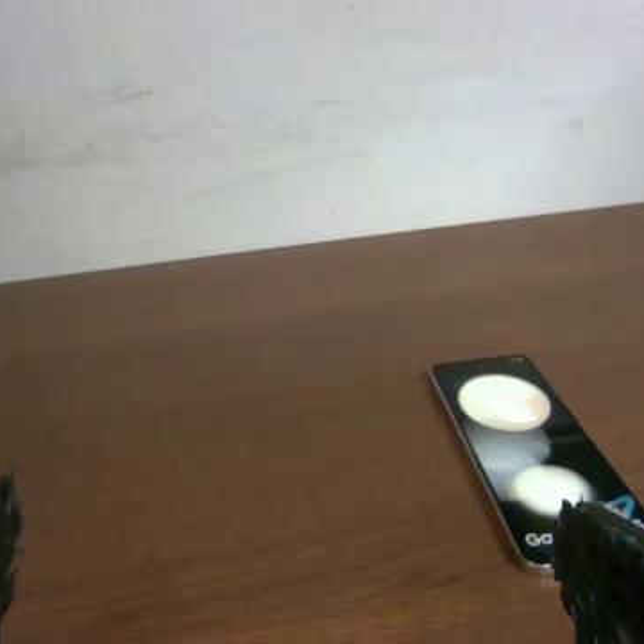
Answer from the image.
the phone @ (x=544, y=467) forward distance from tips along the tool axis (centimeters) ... 18.3
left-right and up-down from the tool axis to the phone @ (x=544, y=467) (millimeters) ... right by 137 and down by 141
